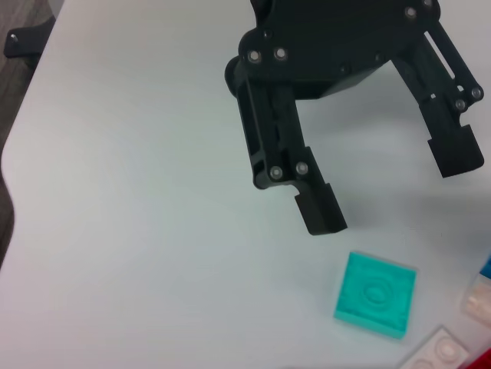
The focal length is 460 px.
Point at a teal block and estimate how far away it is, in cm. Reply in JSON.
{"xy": [375, 294], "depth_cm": 21.6}
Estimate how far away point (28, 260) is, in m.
0.238
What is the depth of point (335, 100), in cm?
29.5
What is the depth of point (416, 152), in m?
0.270
